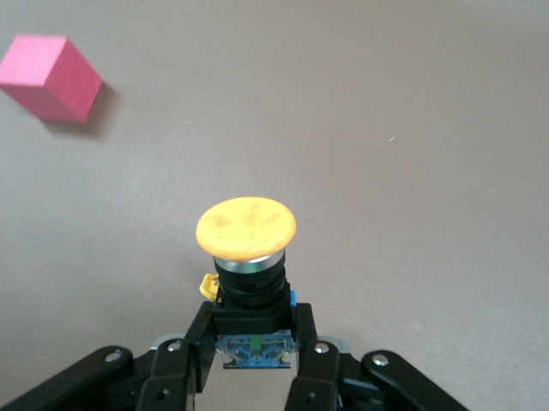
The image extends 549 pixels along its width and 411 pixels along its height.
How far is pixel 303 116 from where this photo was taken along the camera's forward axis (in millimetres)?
324

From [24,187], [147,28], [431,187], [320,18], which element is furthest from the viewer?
[147,28]

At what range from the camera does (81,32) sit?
410mm

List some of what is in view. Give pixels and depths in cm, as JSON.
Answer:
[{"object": "round orange cap", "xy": [246, 227], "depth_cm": 12.2}]

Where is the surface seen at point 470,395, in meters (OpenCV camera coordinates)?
(0.132, 0.127, 0.225)

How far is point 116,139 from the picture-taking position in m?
0.341

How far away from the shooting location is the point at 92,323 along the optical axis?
0.904 feet

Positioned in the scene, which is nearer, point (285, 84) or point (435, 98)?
point (435, 98)

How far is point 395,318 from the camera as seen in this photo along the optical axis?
0.249m

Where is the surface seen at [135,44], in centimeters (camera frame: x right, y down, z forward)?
(-16.8, -19.5, 39.0)

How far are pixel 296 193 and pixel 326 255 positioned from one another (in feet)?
0.201

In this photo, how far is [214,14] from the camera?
392 millimetres

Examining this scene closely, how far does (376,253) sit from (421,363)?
0.084 metres

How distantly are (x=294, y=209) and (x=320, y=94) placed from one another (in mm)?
125

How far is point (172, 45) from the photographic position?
38.2cm

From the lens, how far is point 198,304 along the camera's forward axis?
271 millimetres

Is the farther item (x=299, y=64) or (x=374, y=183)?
(x=299, y=64)

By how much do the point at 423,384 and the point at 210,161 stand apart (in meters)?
0.265
